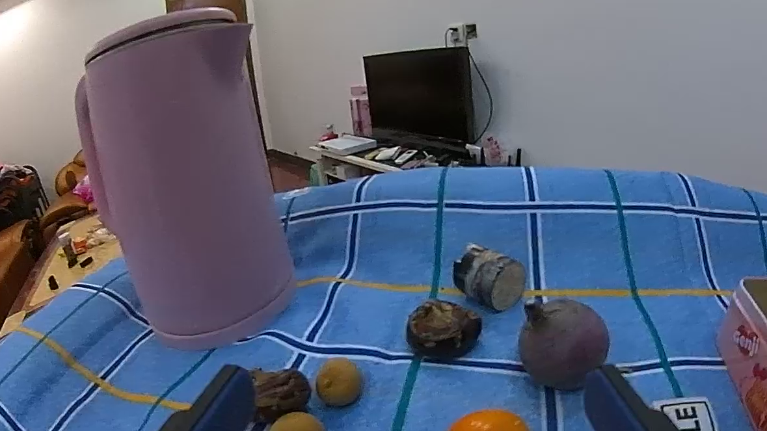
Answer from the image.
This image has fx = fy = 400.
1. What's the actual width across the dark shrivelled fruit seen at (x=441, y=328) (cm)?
Something like 4.2 cm.
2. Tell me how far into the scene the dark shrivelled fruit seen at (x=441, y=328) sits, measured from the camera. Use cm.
It's about 23.0 cm away.
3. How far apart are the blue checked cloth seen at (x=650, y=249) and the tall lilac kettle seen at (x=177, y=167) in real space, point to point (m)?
It comes to 0.358 m.
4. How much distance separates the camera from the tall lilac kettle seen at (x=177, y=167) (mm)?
The camera is 213 mm from the tall lilac kettle seen at (x=177, y=167).
